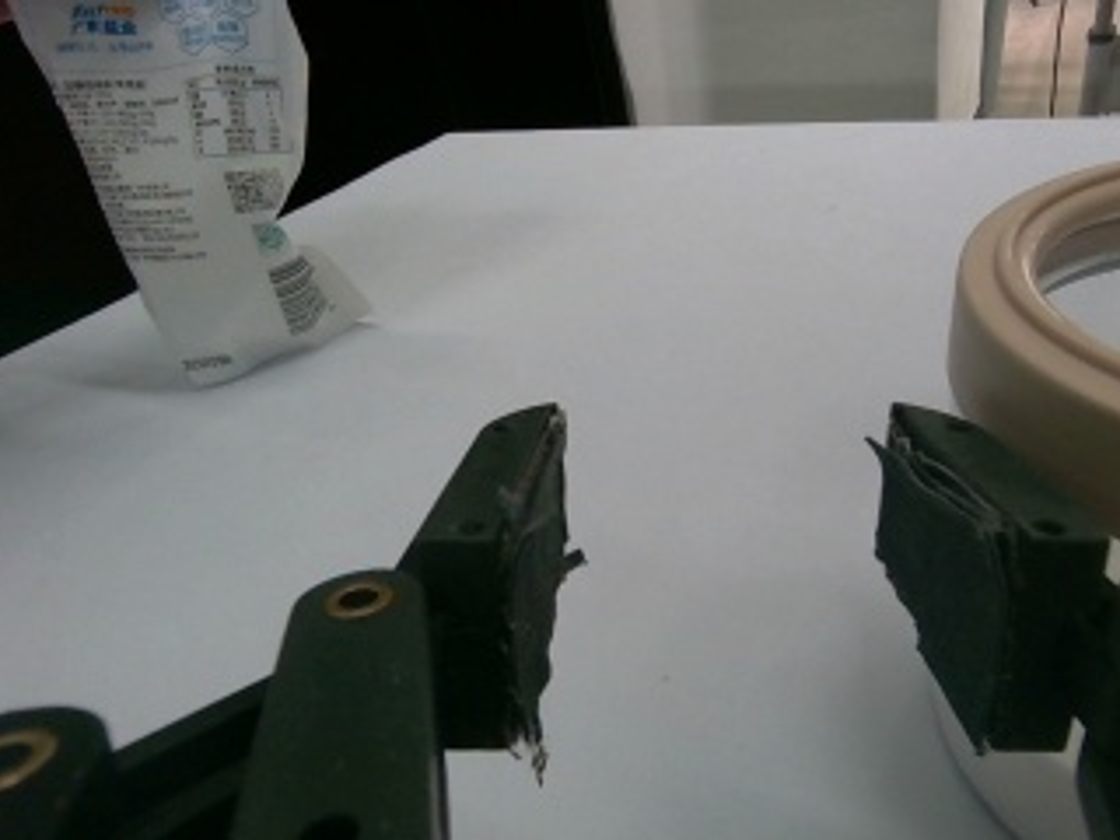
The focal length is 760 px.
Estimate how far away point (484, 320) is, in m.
0.319
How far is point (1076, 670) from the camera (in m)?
0.071
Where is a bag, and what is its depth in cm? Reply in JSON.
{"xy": [183, 159], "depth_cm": 26.6}
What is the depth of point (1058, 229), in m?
0.112
